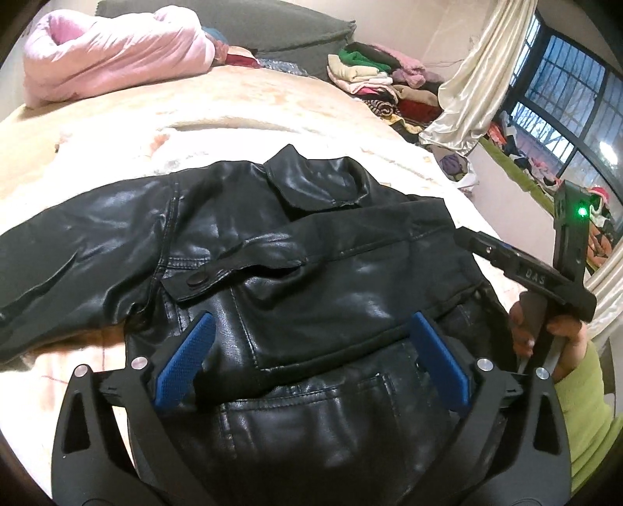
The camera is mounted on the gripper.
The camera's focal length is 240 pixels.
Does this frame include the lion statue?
no

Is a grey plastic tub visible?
no

